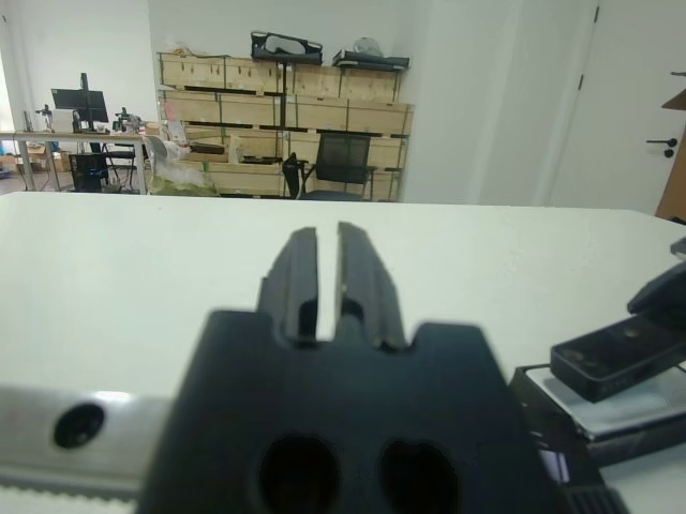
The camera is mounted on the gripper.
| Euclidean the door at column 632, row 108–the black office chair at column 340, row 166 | 1.84 m |
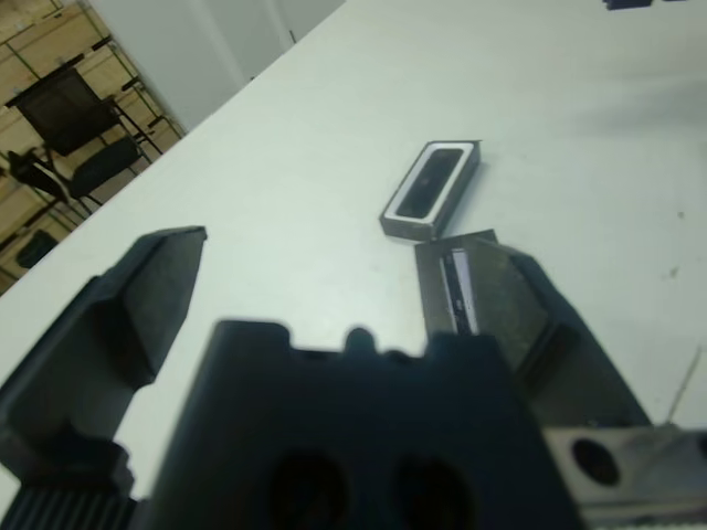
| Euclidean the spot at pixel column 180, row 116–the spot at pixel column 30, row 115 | 0.84 m |
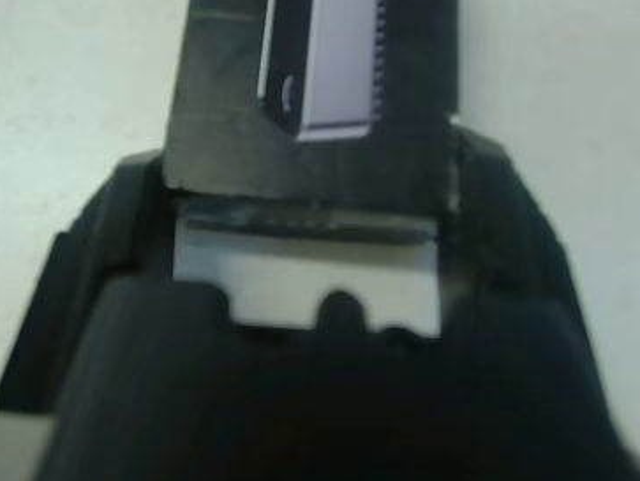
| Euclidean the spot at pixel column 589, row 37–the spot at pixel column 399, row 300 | 0.08 m |
